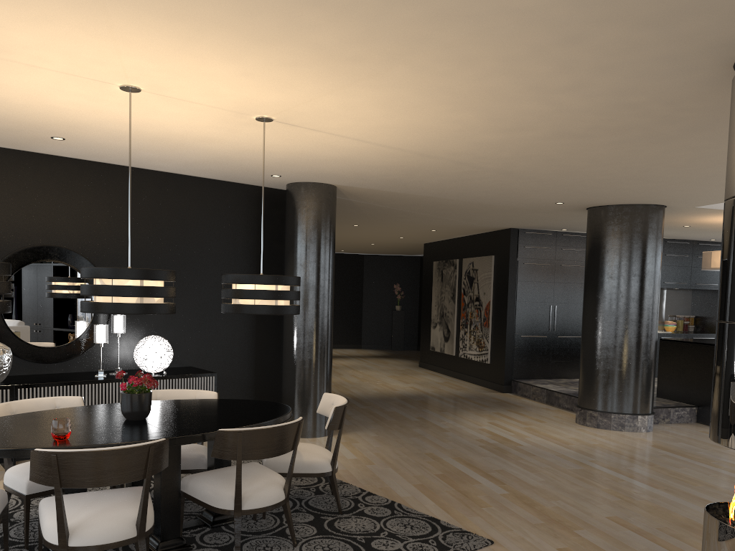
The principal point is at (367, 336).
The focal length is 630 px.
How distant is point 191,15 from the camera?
2709 mm

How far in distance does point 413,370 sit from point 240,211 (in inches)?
285

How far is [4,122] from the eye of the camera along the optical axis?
4.59 m

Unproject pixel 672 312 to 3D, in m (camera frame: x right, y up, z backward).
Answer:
(5.94, 0.46, -12.32)

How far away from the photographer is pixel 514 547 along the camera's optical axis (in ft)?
13.1

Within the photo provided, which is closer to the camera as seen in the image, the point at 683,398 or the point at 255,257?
the point at 255,257

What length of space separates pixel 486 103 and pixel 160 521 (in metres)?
3.14

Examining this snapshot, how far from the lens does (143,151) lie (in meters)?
5.41

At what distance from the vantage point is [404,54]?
10.1 ft

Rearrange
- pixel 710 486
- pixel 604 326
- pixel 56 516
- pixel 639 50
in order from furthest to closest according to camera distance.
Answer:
1. pixel 604 326
2. pixel 710 486
3. pixel 56 516
4. pixel 639 50

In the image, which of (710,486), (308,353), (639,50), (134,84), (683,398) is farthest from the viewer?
(683,398)

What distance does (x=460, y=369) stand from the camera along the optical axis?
12143mm

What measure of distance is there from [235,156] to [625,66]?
3.39m

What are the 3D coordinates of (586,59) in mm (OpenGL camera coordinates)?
(1059, 1343, -3070)

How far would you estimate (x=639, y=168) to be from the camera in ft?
18.2

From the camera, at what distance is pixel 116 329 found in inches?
230

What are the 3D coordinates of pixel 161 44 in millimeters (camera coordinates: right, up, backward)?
(-989, 1400, -3036)

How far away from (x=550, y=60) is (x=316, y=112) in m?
1.59

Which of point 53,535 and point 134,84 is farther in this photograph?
point 134,84

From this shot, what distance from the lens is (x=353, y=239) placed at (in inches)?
528

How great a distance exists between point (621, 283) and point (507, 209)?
173 cm

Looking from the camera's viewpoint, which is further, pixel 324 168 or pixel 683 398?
pixel 683 398

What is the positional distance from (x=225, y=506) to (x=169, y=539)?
1.48 ft
